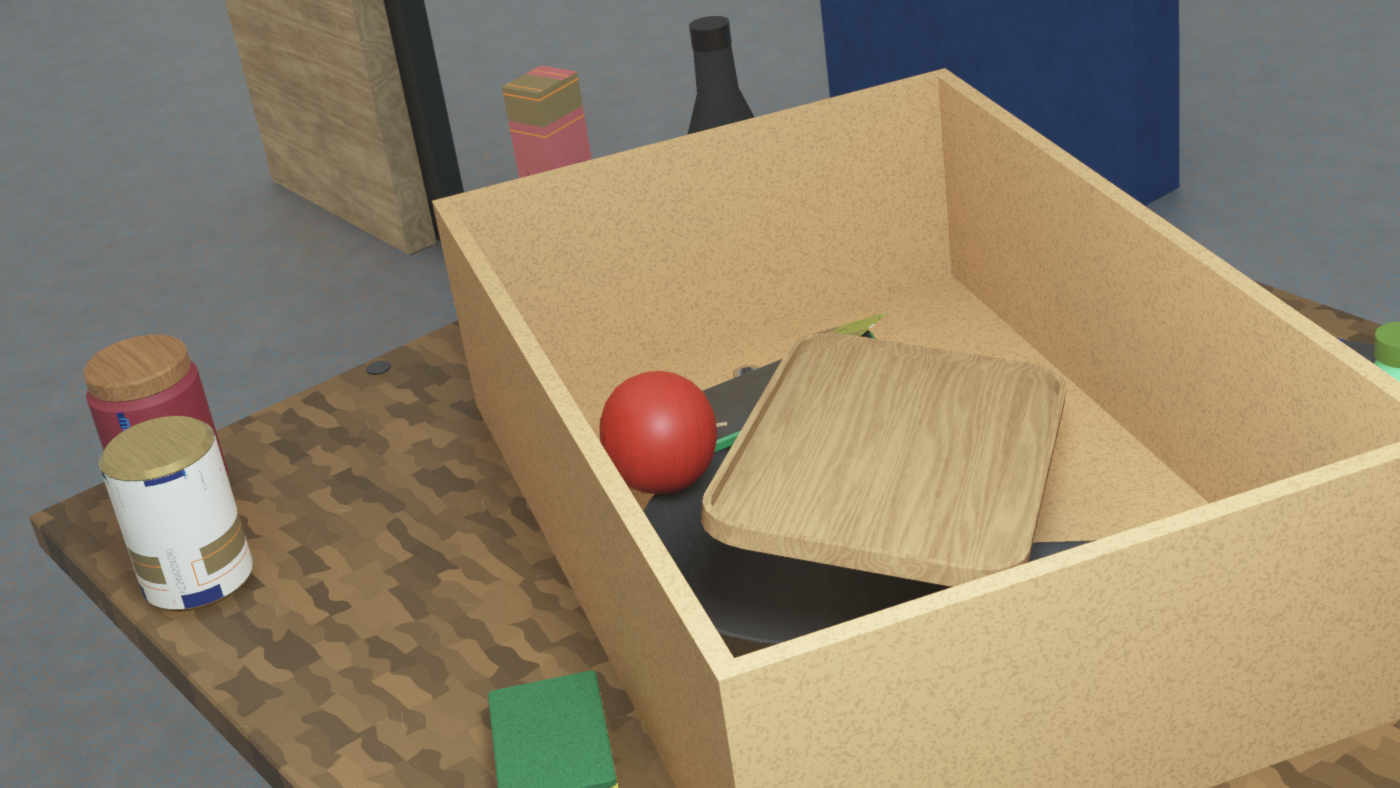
the can seen at column 177, row 512 distance from viewpoint: 1.2 meters.
the coin seen at column 378, row 367 depth value: 1.5 meters.
the tray seen at column 891, row 460 distance to camera: 1.1 meters.
straight-line distance the coin seen at column 378, row 367 to pixel column 1051, row 90: 2.1 meters.
distance camera to pixel column 348, row 299: 3.4 meters.
closer to camera (pixel column 1051, row 90 vs pixel column 682, row 230): Pixel column 682, row 230.
